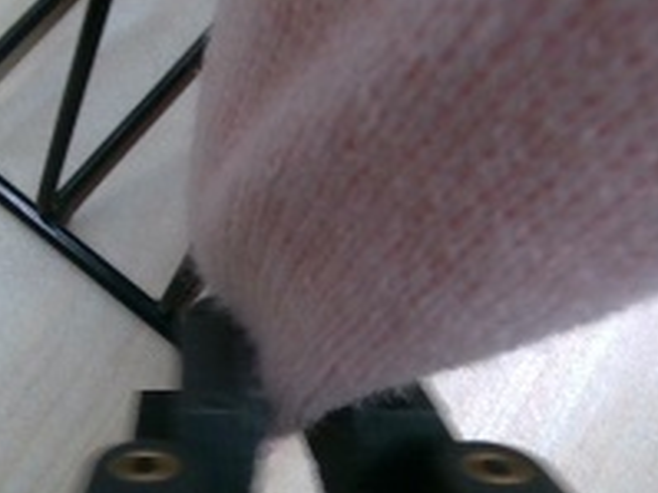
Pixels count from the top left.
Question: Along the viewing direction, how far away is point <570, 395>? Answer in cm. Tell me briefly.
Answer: The z-distance from the camera to point <570, 395> is 16.2 cm.

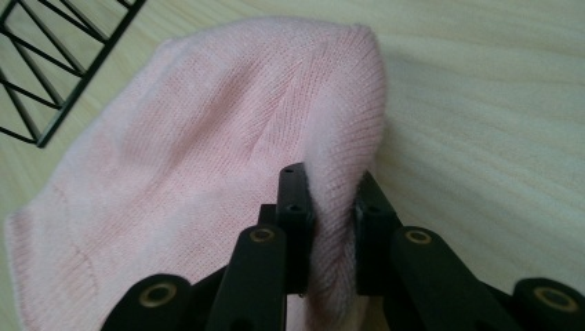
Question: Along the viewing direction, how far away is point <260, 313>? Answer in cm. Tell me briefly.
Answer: The z-distance from the camera to point <260, 313> is 4.9 cm.

